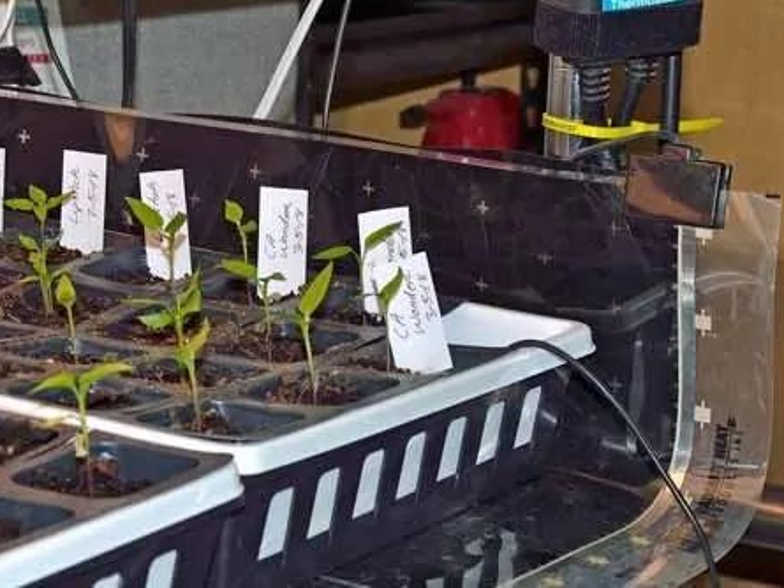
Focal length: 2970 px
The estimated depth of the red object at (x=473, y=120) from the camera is 269 centimeters.
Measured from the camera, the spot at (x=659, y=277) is 170 centimeters away.
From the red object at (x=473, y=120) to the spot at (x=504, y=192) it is 95 centimeters.
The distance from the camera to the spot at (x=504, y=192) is 174 centimeters.
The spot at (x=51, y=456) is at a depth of 154 centimeters.
